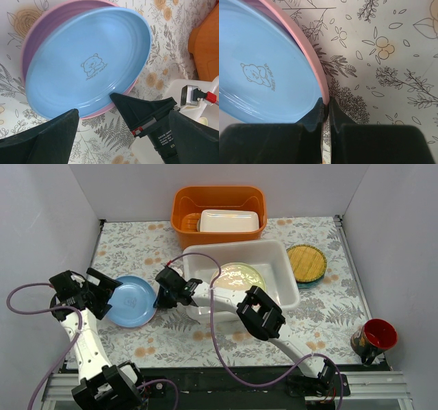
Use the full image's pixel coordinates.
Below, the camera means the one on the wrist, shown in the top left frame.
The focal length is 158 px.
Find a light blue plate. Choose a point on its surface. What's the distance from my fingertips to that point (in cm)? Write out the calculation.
Where the fingertips would meet: at (123, 113), depth ≈ 14.9 cm
Light blue plate: at (86, 65), depth ≈ 23.4 cm
Ahead = object depth − fingertip depth = 23.4 − 14.9 = 8.5 cm
Right of the fingertips ≈ -5.6 cm
Down from the fingertips ≈ -6.2 cm
Total distance = √(ahead² + right² + down²) = √(8.5² + (-5.6)² + (-6.2)²) = 11.9 cm
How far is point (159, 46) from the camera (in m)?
0.383
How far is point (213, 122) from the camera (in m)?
0.612
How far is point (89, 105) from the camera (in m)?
0.296
